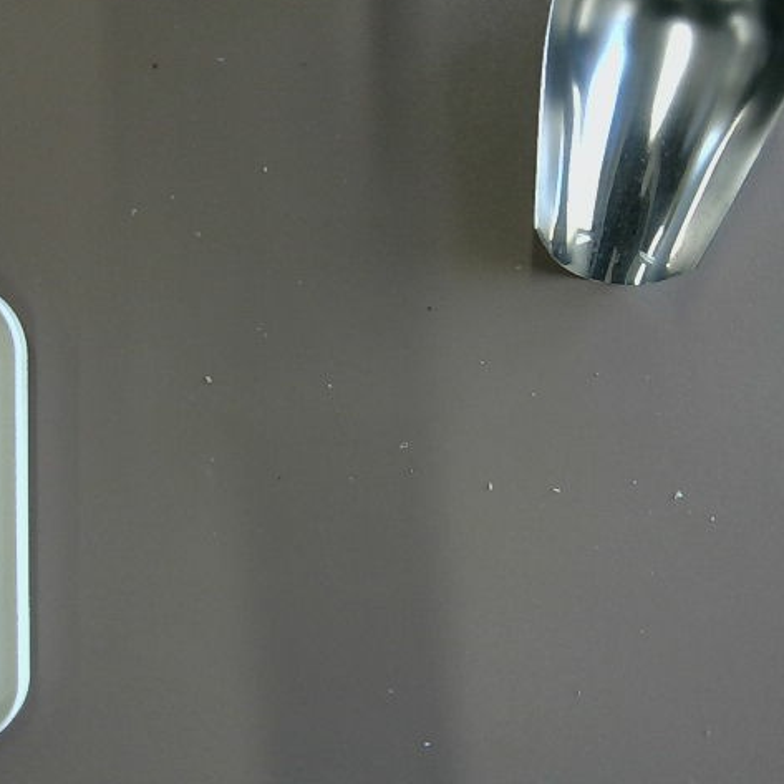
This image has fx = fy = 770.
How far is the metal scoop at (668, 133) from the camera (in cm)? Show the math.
Real span ≈ 8.6 cm
Endpoints: (539, 127), (764, 138)
Span in the image = √((764 − 539)² + (138 − 127)²) = 225 px
Distance from the camera = focal length × real span ÷ span in the image = 770 × 8.6 ÷ 225 = 29.4 cm
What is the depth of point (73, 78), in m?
0.35
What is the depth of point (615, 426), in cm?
33.4
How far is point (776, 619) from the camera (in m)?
0.33
